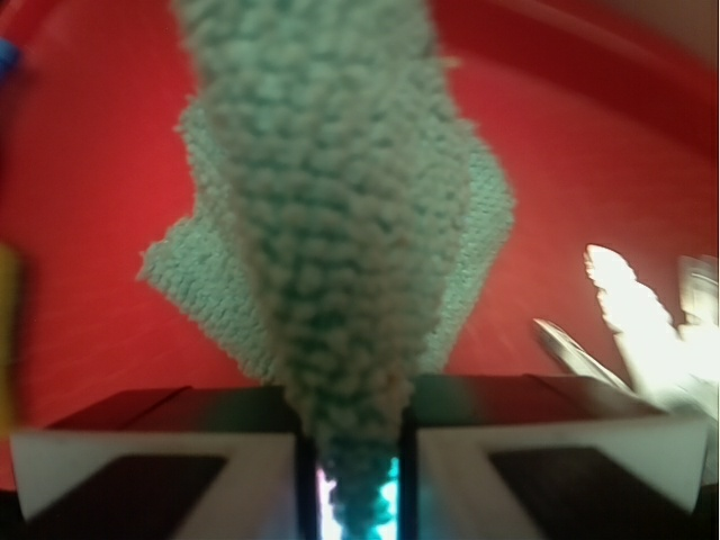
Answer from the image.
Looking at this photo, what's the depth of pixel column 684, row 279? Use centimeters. Approximately 11.2 cm
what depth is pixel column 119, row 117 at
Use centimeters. Approximately 12.4 cm
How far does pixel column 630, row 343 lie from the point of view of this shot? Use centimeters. Approximately 11.0 cm
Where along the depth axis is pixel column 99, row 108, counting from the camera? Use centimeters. Approximately 12.5 cm
